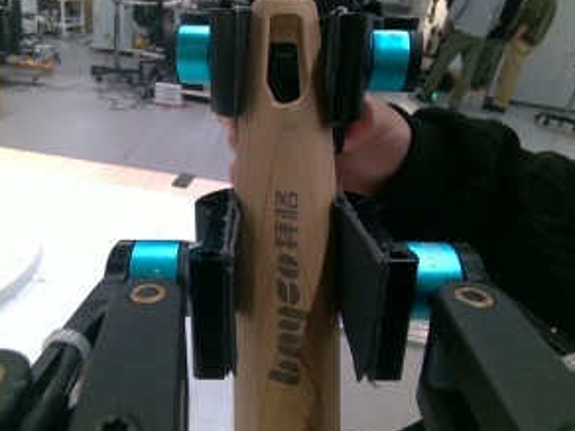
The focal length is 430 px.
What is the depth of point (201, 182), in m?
0.60
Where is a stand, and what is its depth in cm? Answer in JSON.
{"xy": [562, 119], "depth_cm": 394.5}
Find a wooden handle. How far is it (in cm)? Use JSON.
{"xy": [286, 396], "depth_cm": 8.2}
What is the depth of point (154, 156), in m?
2.30
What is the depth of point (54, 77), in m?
3.52
